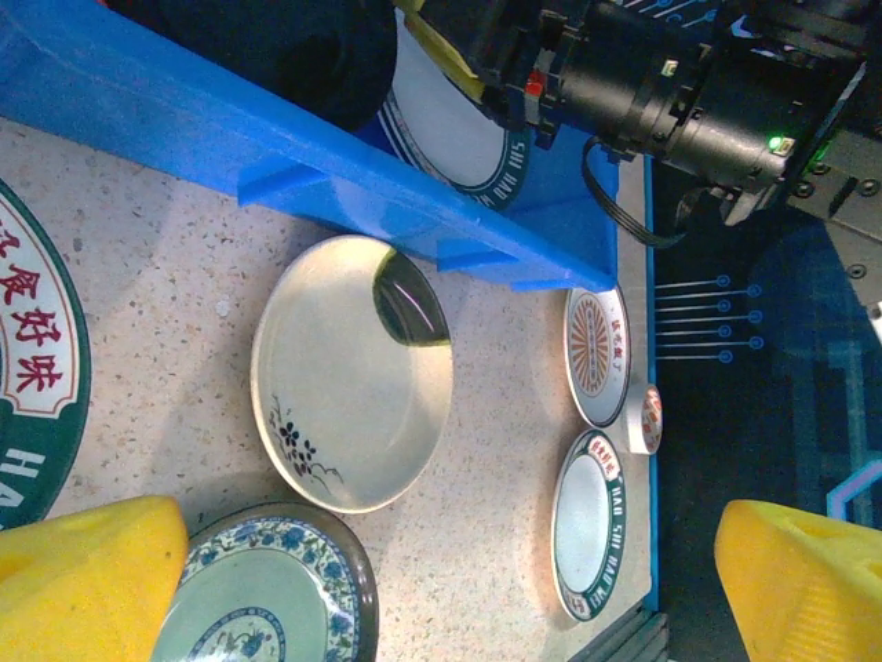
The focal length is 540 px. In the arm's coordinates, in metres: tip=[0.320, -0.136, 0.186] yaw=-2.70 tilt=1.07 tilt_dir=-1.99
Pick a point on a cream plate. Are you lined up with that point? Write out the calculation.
Cream plate: at (350, 357)
Going straight down, the gripper lands at: (66, 460)
Gap right in the image ≈ 0.138 m
Gap up in the image ≈ 0.048 m
Image right, in the arm's axes = (cos(yaw), sin(yaw)) = (cos(-2.70), sin(-2.70)) = (-0.904, -0.427)
Image up, in the arm's axes = (-sin(yaw), cos(yaw)) = (0.427, -0.904)
Move = gap right × image right + gap up × image up = 0.138 × (-0.904, -0.427) + 0.048 × (0.427, -0.904) = (-0.104, -0.102) m
New position = tip + move = (0.320, -0.136) + (-0.104, -0.102) = (0.216, -0.238) m
Distance to move = √((-0.104)² + (-0.102)²) = 0.146 m
Lined up (within 0.02 m)? 0.146 ≥ 0.02, so no
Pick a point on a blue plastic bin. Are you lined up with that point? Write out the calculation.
Blue plastic bin: at (84, 51)
Going straight down, the gripper lands at: (66, 460)
Gap right in the image ≈ -0.036 m, ignoring height (the point only appears right of the landing spot because of the viewpoint)
Gap up in the image ≈ 0.103 m
Image right, in the arm's axes = (cos(yaw), sin(yaw)) = (cos(-2.70), sin(-2.70)) = (-0.904, -0.427)
Image up, in the arm's axes = (-sin(yaw), cos(yaw)) = (0.427, -0.904)
Move = gap right × image right + gap up × image up = -0.036 × (-0.904, -0.427) + 0.103 × (0.427, -0.904) = (0.077, -0.078) m
New position = tip + move = (0.320, -0.136) + (0.077, -0.078) = (0.397, -0.214) m
Distance to move = √(0.077² + (-0.078)²) = 0.110 m
Lined up (within 0.02 m)? 0.110 ≥ 0.02, so no
